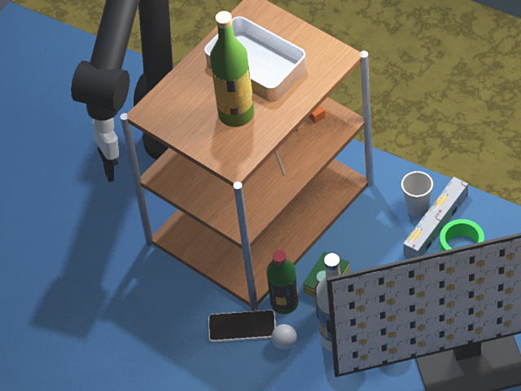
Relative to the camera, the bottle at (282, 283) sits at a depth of 14.4 feet.
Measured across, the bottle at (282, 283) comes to 0.2 feet.
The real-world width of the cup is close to 0.2 feet.
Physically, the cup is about 0.3 feet in length.
